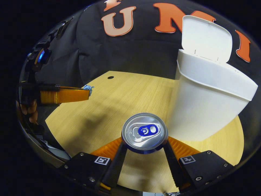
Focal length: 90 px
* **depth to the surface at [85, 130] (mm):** 289
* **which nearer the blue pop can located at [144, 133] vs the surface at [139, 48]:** blue pop can located at [144, 133]
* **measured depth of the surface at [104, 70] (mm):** 652
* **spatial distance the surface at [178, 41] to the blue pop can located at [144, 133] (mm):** 464
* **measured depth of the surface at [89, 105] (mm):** 403
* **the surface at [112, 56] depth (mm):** 568
